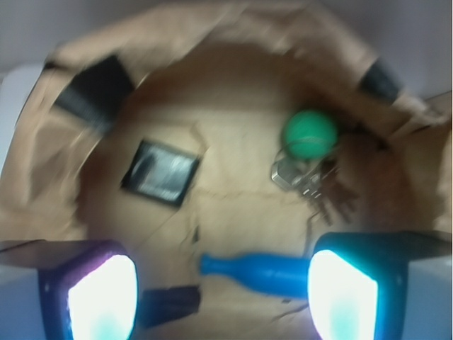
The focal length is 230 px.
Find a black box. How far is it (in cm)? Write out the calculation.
Pixel: (161, 173)
Edge pixels: (132, 162), (190, 184)
Apparent size = sqrt((190 - 132)^2 + (184 - 162)^2) = 62 px
True size: about 4.6 cm
Distance from the camera = focal length * true size / apparent size = 230 * 4.6 / 62 = 17.1 cm
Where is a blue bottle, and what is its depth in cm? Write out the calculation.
Pixel: (259, 272)
Edge pixels: (252, 290), (257, 253)
Apparent size = sqrt((257 - 252)^2 + (290 - 253)^2) = 37 px
True size: about 2.9 cm
Distance from the camera = focal length * true size / apparent size = 230 * 2.9 / 37 = 18.0 cm
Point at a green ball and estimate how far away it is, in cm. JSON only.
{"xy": [309, 134], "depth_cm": 17.6}
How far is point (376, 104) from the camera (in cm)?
11.9
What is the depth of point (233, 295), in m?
0.20
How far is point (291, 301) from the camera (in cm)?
20.2
